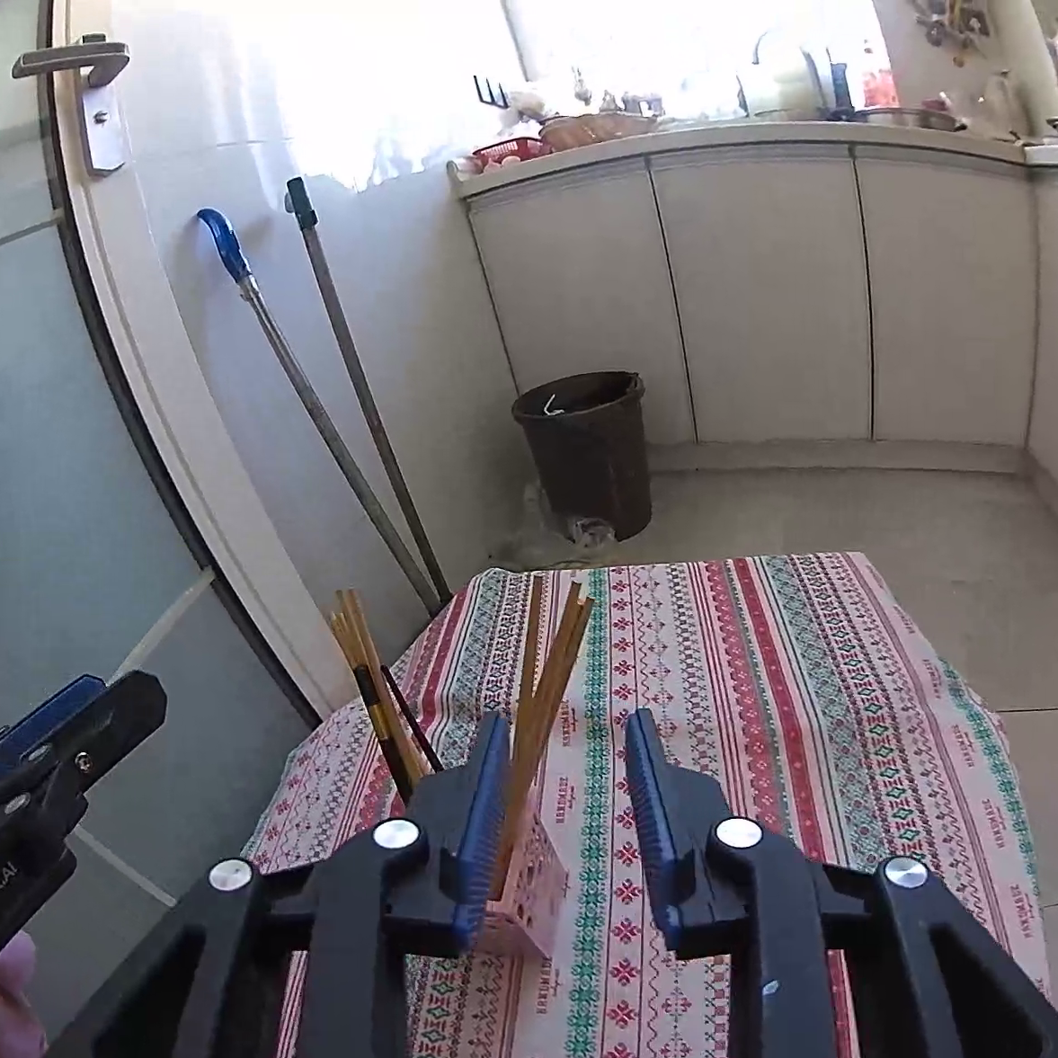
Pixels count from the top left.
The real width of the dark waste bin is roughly 21 centimeters.
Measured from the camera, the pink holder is 25 centimeters away.
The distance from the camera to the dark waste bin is 94 centimeters.
